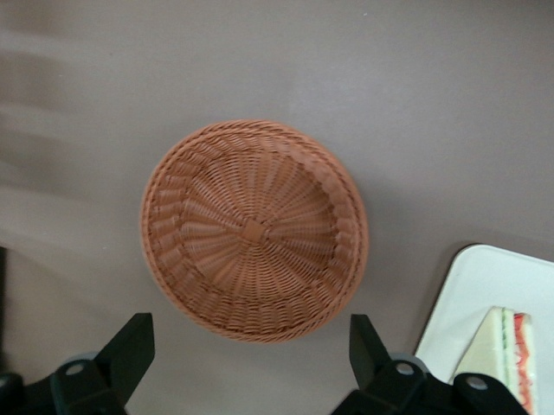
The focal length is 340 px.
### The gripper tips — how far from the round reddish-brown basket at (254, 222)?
29.2 cm.

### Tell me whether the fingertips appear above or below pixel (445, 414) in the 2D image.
Above.

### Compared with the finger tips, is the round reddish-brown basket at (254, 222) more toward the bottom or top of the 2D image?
Top.

